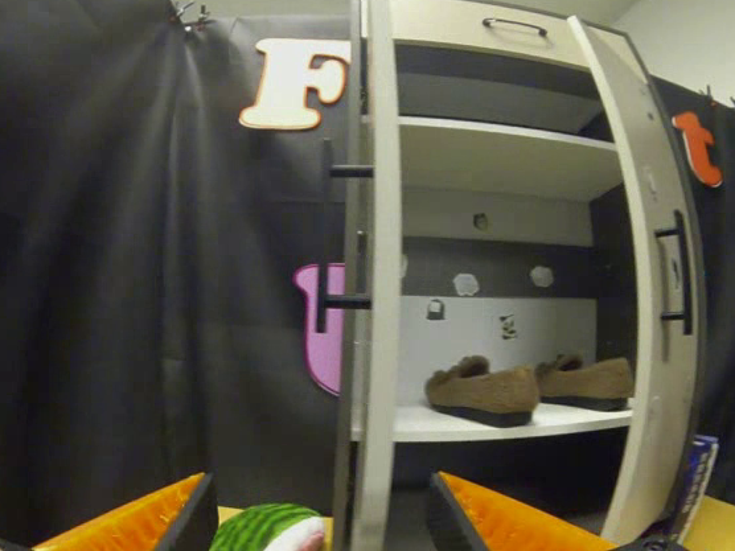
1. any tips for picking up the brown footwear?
Grip gently, it looks soft.
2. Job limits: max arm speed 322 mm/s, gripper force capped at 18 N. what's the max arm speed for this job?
The max arm speed is 322 mm/s.
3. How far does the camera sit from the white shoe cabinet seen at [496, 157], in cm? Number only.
63.0
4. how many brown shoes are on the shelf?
Two shoes.
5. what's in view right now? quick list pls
An open white cabinet with brown shoes inside, colourful letters on a black curtain, a watermelon-patterned item and the orange gripper fingers.
